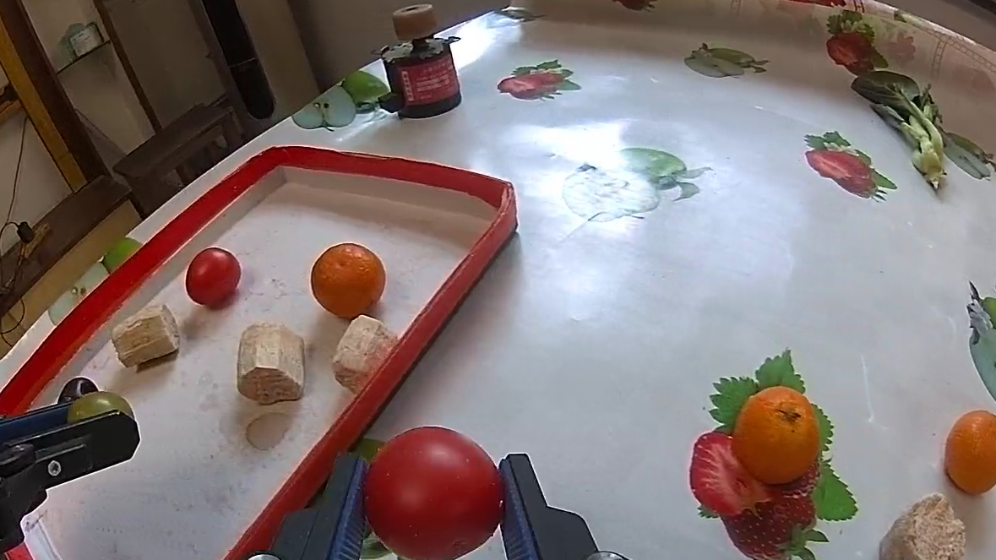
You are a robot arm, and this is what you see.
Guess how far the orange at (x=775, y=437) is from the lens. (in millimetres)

About 149 millimetres from the camera.

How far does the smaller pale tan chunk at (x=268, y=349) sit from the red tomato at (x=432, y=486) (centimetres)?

Estimated: 14.0 centimetres.

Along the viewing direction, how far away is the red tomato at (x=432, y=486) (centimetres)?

Estimated at 10.6 centimetres.

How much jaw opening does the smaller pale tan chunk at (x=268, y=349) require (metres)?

Close to 0.030 metres.

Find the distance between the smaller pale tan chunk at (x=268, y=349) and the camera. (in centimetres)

Its depth is about 22.3 centimetres.

